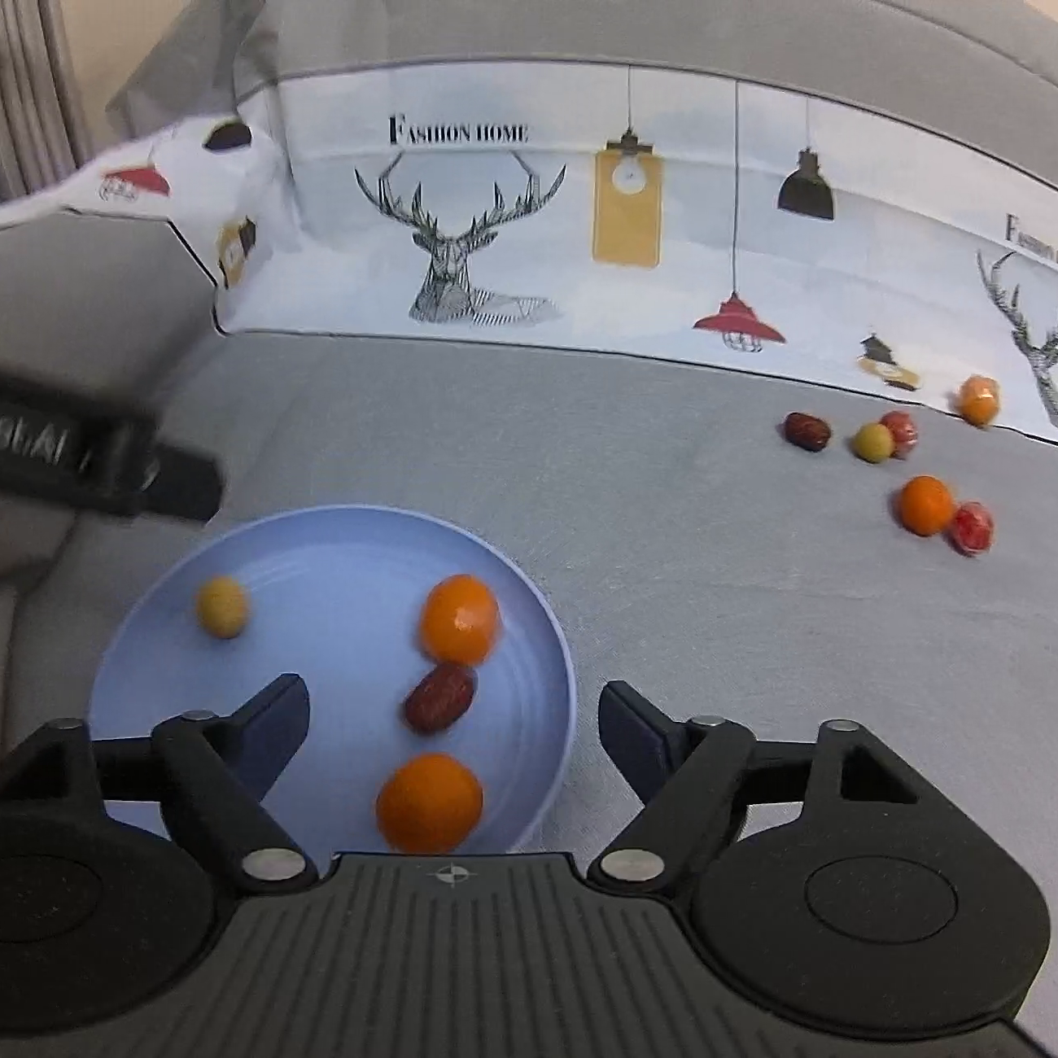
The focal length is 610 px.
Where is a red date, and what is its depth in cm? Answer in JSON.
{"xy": [440, 698], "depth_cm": 22.8}
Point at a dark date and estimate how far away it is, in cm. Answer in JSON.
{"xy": [806, 430], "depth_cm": 33.7}
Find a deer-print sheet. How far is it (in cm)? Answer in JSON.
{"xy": [623, 245], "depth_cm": 47.5}
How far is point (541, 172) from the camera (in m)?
0.47
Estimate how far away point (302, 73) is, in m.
0.44
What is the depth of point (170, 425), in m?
0.40
